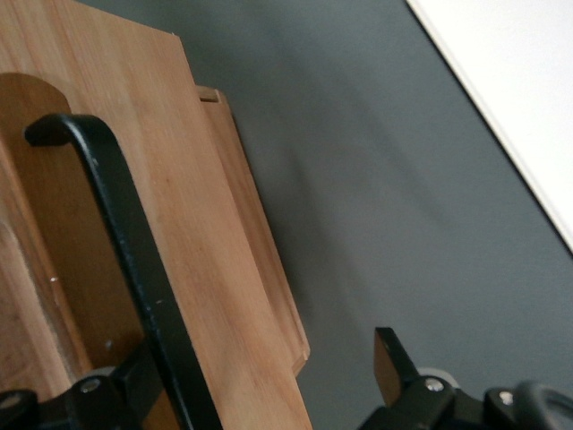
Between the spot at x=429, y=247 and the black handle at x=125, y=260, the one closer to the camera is the black handle at x=125, y=260.
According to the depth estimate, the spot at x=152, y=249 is 116 millimeters from the camera.
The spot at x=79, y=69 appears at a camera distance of 159 millimeters.
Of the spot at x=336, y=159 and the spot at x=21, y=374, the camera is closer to the spot at x=21, y=374.
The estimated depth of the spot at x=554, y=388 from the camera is 317 millimeters.
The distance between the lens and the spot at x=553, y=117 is 276 millimeters.
